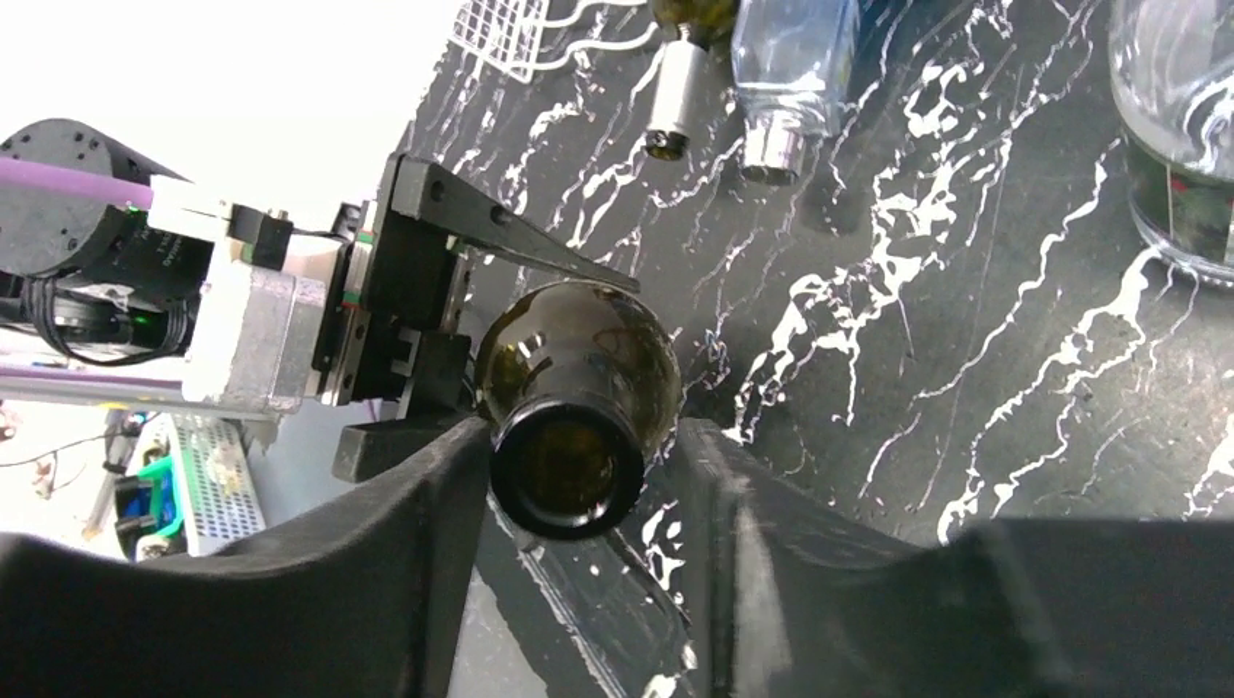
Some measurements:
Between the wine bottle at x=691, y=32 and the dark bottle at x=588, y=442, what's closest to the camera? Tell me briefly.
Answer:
The dark bottle is in front.
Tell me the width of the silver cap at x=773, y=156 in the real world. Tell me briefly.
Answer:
Around 3.2 cm, I'd say.
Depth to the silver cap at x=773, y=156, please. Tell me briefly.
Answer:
34.5 cm or so.
